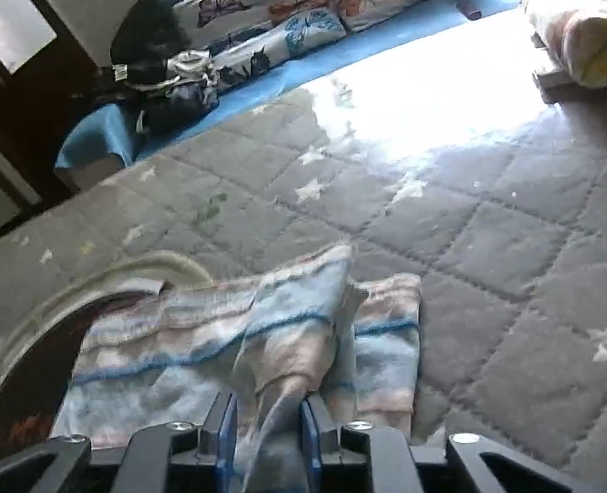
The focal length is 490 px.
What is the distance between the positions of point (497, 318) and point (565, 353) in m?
0.038

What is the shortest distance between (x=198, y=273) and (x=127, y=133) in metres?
1.381

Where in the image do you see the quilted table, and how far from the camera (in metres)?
[561, 291], 0.204 metres

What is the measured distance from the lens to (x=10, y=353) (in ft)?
1.310

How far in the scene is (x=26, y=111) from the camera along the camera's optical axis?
254.8 cm

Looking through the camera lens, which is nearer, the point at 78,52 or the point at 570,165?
the point at 570,165

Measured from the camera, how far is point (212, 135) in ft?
1.690

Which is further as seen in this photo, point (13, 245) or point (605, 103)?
point (13, 245)

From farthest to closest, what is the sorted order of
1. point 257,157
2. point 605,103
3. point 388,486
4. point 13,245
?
point 13,245 → point 257,157 → point 605,103 → point 388,486

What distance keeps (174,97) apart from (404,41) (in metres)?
0.754

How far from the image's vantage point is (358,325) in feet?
0.757

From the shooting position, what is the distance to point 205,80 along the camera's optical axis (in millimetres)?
1617

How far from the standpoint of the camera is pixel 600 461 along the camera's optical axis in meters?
0.144

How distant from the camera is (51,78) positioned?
2.398 metres

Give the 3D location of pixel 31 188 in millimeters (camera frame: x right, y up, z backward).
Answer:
(-1665, 389, -2693)

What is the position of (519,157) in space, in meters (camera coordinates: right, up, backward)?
(0.132, 0.055, -0.277)

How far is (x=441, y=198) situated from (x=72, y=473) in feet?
0.833

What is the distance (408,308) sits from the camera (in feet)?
0.746
